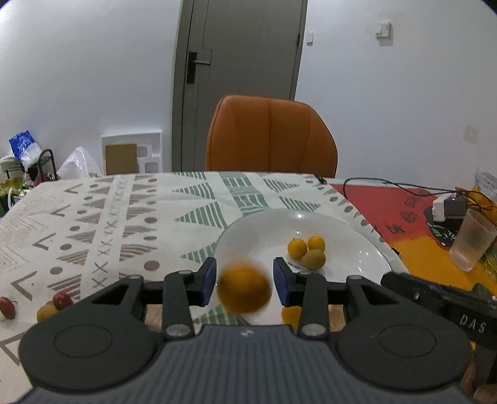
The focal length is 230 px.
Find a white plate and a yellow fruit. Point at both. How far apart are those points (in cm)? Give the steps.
White plate: pixel (259, 237), depth ≈ 28.8 cm
Yellow fruit: pixel (297, 247), depth ≈ 27.5 cm
Gap in the image plane ≈ 4.7 cm
Depth gap = 28.8 − 27.5 = 1.3 cm
Distance = √(gap in the image plane² + depth gap²) = √(4.7² + 1.3²) = 4.9 cm
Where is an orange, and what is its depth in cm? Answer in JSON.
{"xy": [244, 288], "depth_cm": 12.5}
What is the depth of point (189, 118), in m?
1.512
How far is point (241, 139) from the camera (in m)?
0.695
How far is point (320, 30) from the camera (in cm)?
114.6
